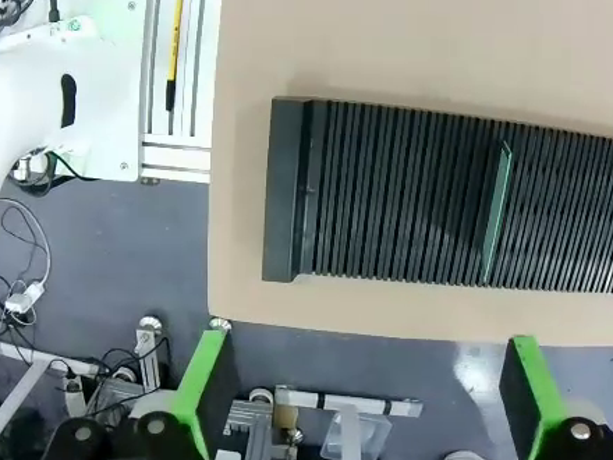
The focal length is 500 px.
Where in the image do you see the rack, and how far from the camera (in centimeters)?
(389, 194), 47.8 centimeters

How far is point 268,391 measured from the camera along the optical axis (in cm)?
170.2

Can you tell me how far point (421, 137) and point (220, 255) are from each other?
24.4 centimetres

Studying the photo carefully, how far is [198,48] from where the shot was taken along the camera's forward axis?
582 millimetres

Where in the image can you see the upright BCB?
(499,213)

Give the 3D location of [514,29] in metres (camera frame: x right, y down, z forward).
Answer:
(0.201, -0.196, 0.432)

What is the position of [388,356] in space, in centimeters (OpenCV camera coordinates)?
(27.1, 43.1, 164.7)

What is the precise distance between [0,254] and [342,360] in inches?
49.93

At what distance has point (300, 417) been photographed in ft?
5.693

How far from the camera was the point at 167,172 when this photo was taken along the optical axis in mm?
639

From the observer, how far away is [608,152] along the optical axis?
1.472 ft

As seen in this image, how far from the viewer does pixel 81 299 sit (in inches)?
62.76

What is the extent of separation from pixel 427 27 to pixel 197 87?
0.300 meters

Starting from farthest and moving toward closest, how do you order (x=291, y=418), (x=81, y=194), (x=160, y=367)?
1. (x=291, y=418)
2. (x=160, y=367)
3. (x=81, y=194)

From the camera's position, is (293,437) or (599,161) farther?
(293,437)

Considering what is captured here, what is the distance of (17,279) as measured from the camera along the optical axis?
158.9 centimetres

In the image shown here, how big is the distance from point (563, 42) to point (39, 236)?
1607 mm

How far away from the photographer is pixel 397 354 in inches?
64.69

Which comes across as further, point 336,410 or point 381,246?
point 336,410
